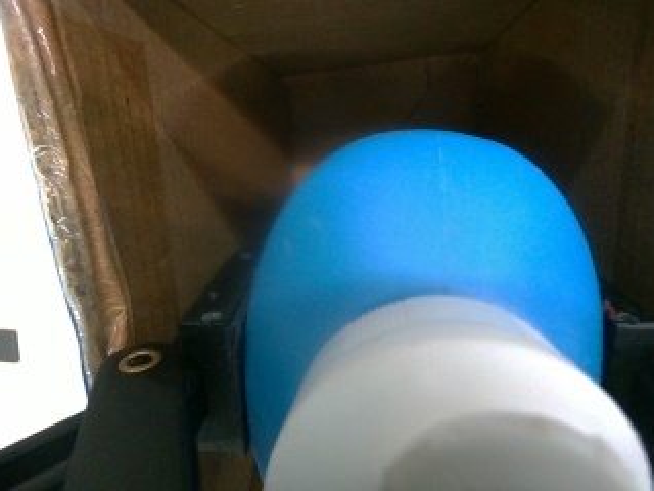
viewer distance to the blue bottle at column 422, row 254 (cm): 7
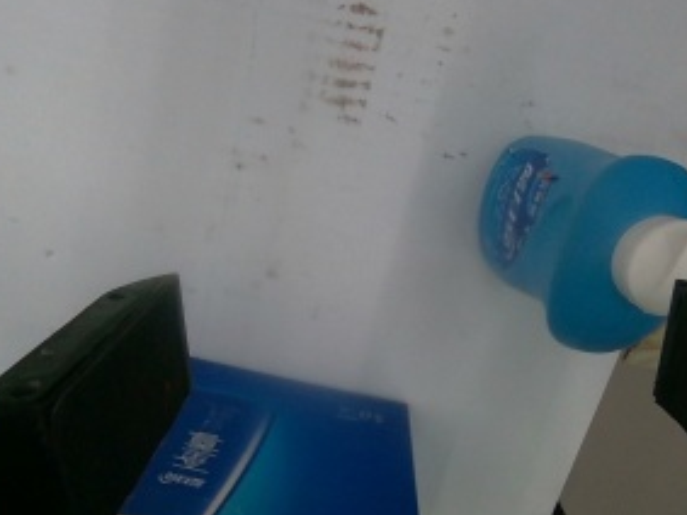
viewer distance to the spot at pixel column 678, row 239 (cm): 16
